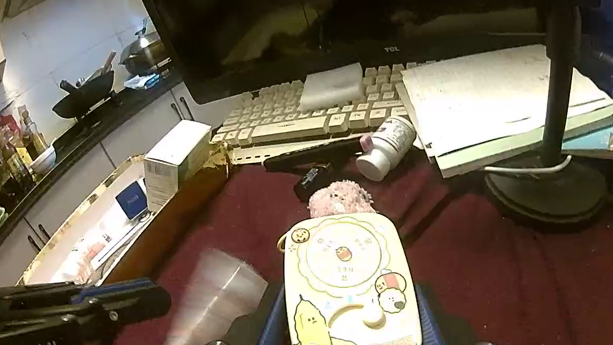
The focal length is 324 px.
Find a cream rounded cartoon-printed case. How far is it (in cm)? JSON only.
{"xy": [348, 288], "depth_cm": 10.7}
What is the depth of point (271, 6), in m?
0.368
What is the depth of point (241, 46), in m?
0.422
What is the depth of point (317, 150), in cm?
31.0
